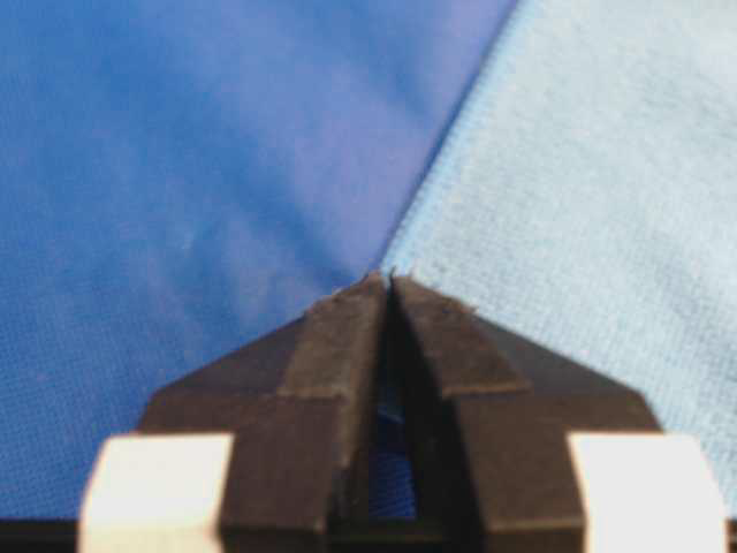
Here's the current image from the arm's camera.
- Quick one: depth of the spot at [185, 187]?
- 16.2 cm
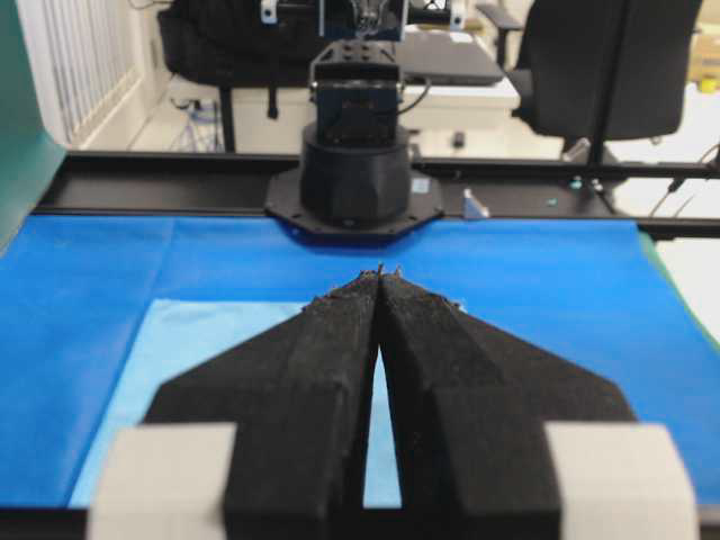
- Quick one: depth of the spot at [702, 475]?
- 49.5 cm
